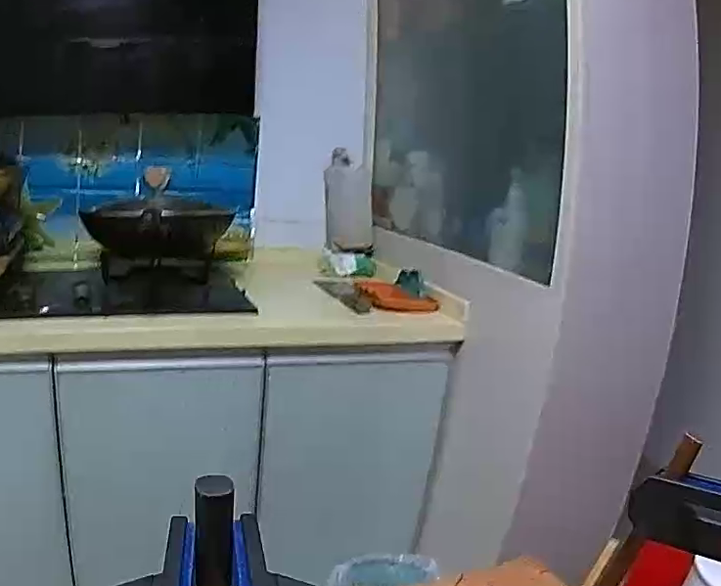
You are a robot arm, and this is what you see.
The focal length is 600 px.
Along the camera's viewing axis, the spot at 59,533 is 0.953 m out.
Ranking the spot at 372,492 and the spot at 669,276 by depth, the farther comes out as the spot at 372,492.
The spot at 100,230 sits 1.072 m from the camera.
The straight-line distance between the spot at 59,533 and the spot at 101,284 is 0.511 m.
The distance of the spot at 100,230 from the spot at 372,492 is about 0.753 m.
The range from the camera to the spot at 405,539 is 1.263 m.
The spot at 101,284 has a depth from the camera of 1.148 m.
